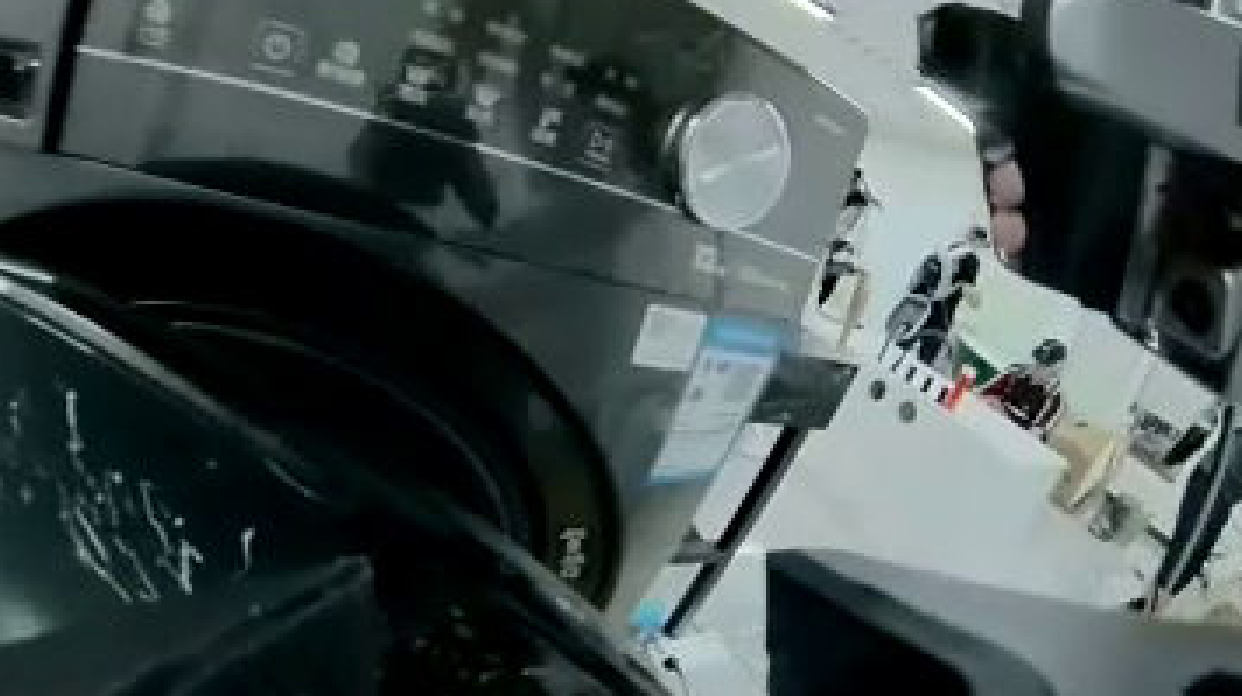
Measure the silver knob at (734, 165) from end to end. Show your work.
Physical size ≈ 6.3 cm
Opposite edges: (734, 96), (734, 229)
Apparent size = 229 - 96 = 133 px
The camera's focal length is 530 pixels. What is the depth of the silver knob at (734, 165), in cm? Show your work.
Distance from the camera = focal length × physical size / apparent size = 530 × 6.3 / 133 = 25.1 cm
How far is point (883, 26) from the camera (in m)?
4.002
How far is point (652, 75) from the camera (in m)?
0.226
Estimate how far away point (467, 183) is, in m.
0.214
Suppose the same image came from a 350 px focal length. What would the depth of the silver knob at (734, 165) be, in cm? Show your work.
Distance from the camera = focal length × physical size / apparent size = 350 × 6.3 / 133 = 16.6 cm
